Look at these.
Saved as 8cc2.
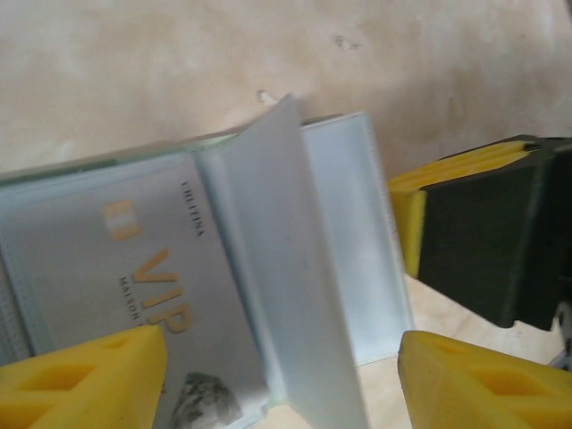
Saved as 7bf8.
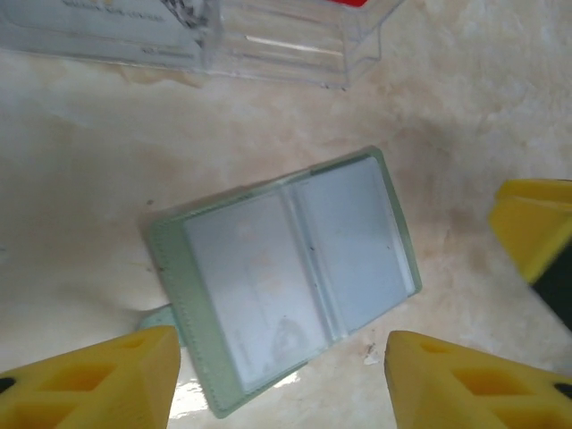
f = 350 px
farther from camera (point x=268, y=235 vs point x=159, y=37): Point x=268, y=235.
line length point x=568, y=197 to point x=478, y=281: 0.109 meters.
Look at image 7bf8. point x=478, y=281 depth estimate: 0.287 meters.
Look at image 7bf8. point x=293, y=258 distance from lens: 0.196 meters.
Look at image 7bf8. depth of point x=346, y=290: 0.210 meters.
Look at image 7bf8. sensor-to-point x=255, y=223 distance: 0.187 meters.
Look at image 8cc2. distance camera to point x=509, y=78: 0.223 meters.
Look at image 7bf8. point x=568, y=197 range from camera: 0.199 meters.
